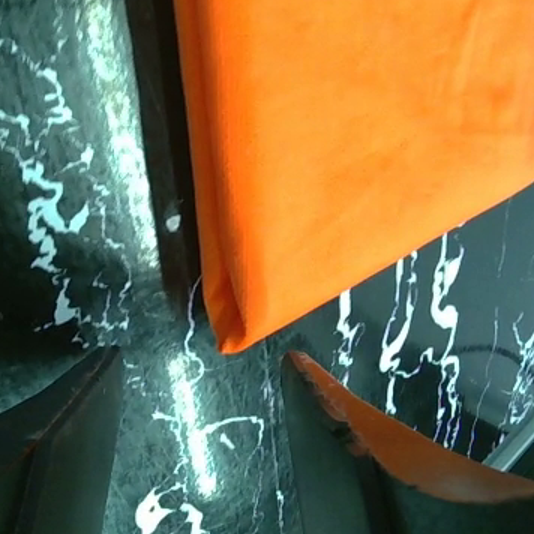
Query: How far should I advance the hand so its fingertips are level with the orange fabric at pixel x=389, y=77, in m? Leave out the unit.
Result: 0.072
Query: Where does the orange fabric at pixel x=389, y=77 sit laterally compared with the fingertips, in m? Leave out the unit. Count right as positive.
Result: 0.052
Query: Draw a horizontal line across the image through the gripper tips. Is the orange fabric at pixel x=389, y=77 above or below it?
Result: above
